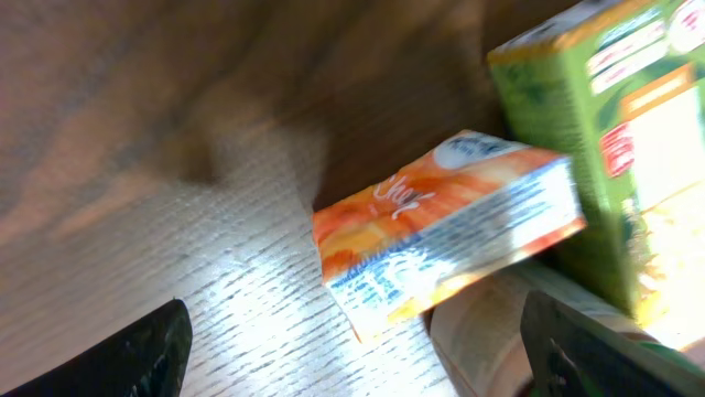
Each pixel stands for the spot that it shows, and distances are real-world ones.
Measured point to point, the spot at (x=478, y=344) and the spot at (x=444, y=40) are 113 millimeters apart.
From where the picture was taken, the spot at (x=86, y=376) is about 61 millimeters away.
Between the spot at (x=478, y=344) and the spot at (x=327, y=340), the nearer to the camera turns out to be the spot at (x=478, y=344).
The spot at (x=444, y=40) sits 136 millimeters from the camera.
